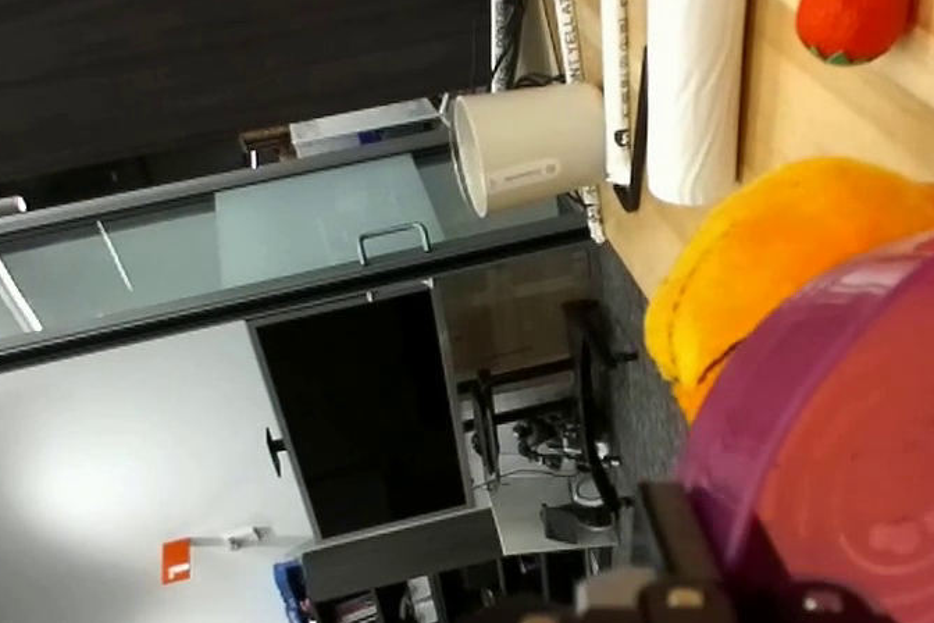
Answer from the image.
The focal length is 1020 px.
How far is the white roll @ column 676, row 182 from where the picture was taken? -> I'd estimate 60.6 cm.
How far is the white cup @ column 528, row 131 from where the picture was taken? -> I'd estimate 80.2 cm.
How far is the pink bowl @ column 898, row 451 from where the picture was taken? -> I'd estimate 19.2 cm.
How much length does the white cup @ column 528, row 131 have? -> I'd put the white cup @ column 528, row 131 at 12.6 cm.
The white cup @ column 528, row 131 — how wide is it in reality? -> My estimate is 8.8 cm.
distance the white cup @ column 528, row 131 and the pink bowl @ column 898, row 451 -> approx 66.0 cm
